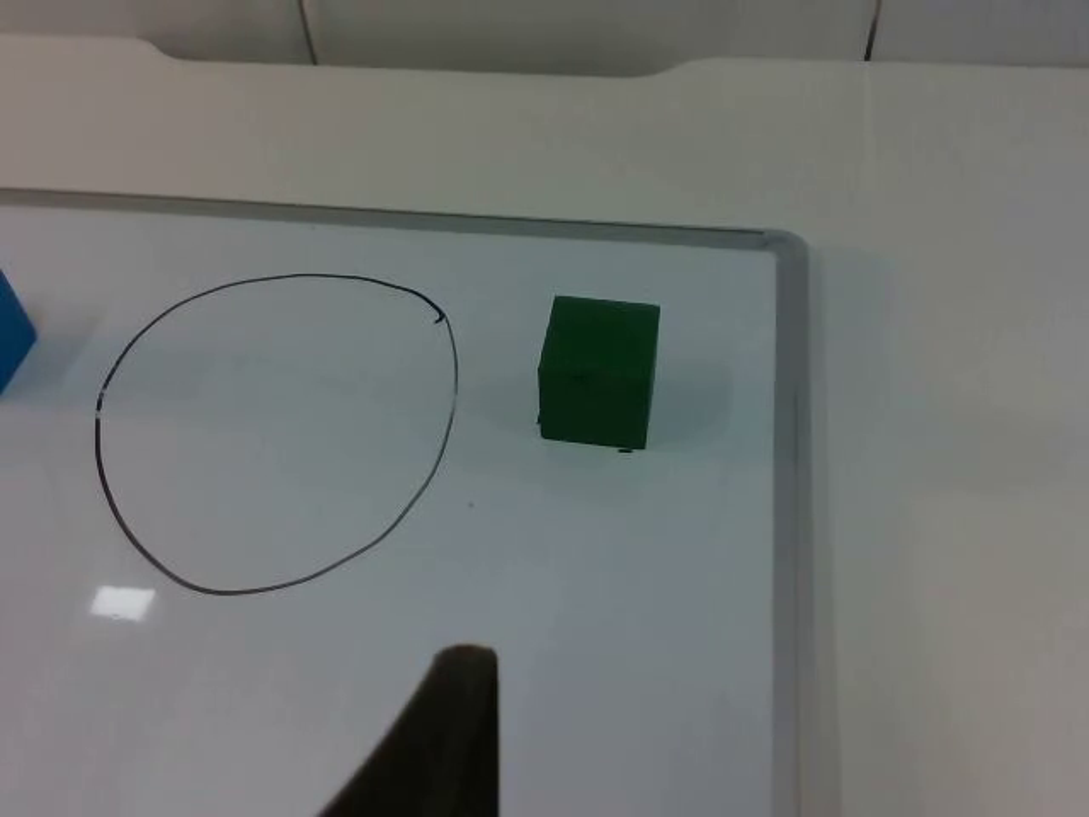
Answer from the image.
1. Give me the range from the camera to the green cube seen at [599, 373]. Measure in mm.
445
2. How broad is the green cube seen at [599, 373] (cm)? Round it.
5
